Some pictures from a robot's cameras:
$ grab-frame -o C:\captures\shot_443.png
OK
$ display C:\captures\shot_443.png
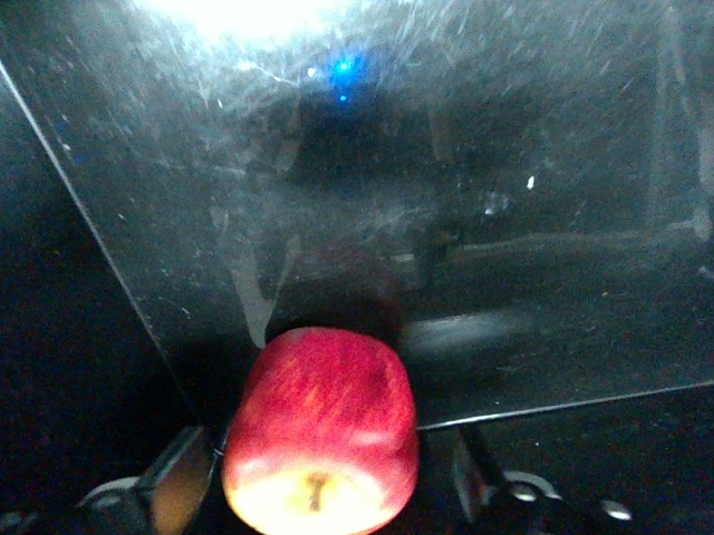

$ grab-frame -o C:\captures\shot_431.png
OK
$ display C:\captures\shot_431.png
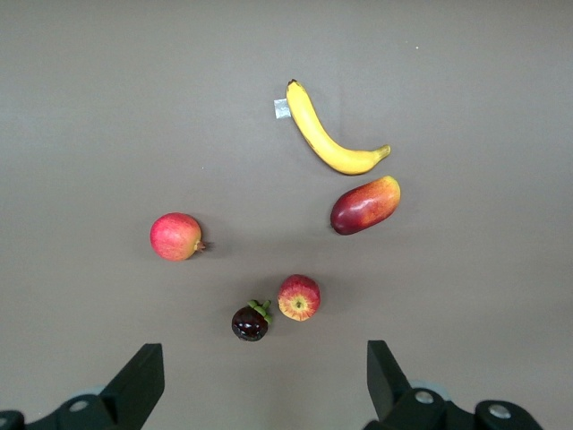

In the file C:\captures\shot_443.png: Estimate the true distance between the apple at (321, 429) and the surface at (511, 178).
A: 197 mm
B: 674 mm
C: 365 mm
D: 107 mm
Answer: D
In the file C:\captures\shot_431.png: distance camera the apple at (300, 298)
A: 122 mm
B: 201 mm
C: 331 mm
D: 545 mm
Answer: D
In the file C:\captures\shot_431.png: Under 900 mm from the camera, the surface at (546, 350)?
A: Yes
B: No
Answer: A
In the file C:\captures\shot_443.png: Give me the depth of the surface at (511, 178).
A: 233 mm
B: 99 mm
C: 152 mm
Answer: C
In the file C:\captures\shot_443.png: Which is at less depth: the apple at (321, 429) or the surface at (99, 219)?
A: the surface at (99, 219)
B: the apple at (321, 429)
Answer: B
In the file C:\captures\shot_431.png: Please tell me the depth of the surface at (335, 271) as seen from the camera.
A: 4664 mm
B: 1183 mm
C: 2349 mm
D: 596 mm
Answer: D
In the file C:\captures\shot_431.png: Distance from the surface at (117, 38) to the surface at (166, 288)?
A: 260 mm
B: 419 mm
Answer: B
